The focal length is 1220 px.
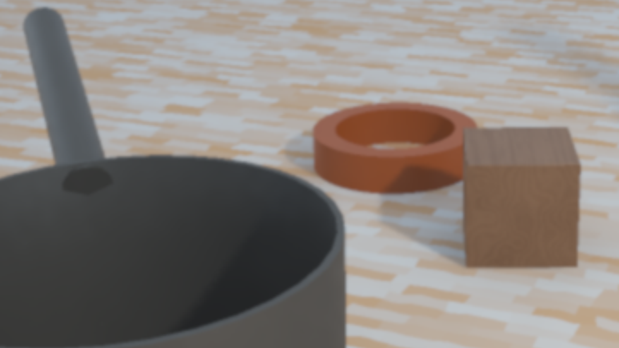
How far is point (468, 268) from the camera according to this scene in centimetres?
62.7

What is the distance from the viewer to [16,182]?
513 millimetres

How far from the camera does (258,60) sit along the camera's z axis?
3.302ft

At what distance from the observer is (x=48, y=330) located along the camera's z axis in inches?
21.24

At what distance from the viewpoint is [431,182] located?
0.73m

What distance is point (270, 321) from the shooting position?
1.296 ft

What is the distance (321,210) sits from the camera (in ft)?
1.57

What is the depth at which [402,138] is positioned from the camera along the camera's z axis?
806 mm
